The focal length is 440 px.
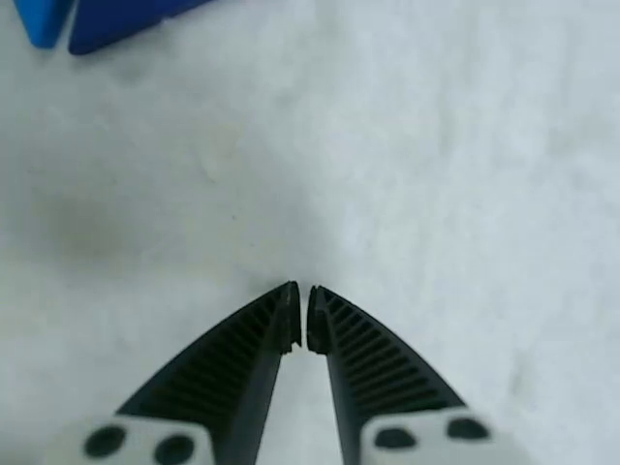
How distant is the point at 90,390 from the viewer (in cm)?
14.2

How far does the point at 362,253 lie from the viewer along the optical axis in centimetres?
12.3

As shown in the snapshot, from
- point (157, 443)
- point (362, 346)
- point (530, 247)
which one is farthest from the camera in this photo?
point (530, 247)

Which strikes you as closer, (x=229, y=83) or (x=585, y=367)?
(x=229, y=83)

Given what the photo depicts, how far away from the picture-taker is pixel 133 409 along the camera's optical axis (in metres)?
0.080

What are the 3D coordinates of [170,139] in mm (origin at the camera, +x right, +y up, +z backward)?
(-34, 22, -112)

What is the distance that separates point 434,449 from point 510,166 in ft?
0.245

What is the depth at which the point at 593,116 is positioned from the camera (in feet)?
0.359

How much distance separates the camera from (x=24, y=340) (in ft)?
0.442

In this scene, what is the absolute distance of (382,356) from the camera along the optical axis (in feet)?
0.314

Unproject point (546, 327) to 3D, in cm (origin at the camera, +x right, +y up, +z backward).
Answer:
(7.3, -3.1, -13.2)

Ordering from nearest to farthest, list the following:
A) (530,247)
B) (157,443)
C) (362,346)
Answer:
(157,443) < (362,346) < (530,247)

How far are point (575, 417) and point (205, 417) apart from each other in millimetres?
129

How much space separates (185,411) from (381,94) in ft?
0.269

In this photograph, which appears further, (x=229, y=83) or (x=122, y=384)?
(x=122, y=384)

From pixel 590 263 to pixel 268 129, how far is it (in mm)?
97

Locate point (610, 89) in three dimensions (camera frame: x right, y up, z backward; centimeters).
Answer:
(7.4, 3.3, -10.7)

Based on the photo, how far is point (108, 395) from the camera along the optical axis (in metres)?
0.142

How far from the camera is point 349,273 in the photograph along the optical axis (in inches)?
4.94

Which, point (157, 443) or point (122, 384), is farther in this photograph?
point (122, 384)

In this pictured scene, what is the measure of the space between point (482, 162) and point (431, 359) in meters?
0.063

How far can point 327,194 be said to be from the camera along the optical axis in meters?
0.117

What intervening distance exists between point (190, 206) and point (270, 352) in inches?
1.74
